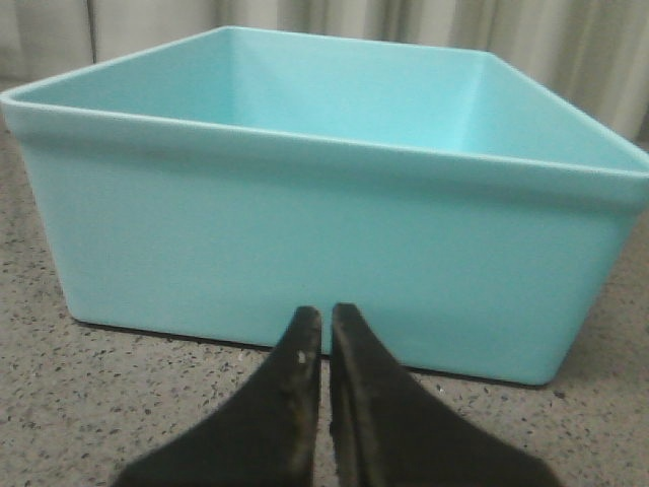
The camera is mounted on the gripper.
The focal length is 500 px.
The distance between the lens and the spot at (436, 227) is 18.5 cm.
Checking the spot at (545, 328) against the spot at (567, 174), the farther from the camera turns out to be the spot at (545, 328).
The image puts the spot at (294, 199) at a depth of 18.4 cm.
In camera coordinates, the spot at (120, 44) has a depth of 62.1 cm.
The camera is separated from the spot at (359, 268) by 19.8 cm.
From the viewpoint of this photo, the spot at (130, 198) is 19.0 cm away.
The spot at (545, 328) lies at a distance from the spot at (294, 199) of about 11.4 cm.
